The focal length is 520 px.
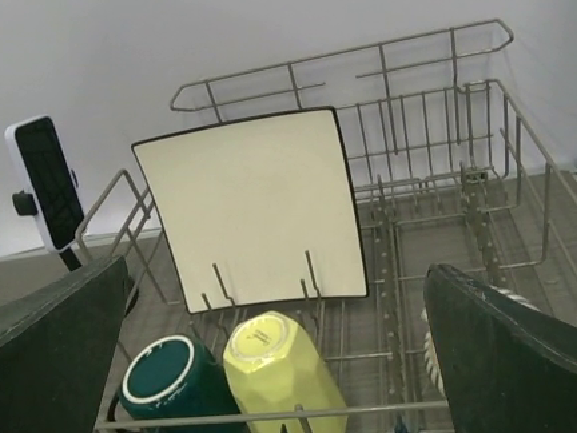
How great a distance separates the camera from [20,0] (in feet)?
2.166

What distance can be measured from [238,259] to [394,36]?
0.345m

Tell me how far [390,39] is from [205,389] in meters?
0.478

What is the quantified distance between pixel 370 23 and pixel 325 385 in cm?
45.0

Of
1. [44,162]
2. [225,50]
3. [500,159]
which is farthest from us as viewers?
[500,159]

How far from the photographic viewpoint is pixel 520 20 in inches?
25.21

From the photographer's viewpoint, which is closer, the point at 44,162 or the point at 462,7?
the point at 44,162

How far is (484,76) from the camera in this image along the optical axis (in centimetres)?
68.6

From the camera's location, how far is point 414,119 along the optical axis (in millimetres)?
725

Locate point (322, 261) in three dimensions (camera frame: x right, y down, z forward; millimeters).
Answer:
(36, 48, 562)

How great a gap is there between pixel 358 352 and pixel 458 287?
45.4 cm

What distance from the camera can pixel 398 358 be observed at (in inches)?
20.97

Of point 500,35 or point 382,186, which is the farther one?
point 382,186

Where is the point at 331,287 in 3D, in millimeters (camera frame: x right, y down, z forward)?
(47, 78, 574)

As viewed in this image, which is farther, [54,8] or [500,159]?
[500,159]

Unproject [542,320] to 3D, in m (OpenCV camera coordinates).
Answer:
(0.048, 0.020, 0.100)

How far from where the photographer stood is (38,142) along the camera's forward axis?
571mm

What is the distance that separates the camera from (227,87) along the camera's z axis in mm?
714

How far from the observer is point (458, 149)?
746 millimetres

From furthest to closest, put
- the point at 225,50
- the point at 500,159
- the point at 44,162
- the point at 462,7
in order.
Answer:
the point at 500,159 → the point at 225,50 → the point at 462,7 → the point at 44,162

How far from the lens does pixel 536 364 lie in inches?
3.34

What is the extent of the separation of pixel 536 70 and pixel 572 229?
21.2cm
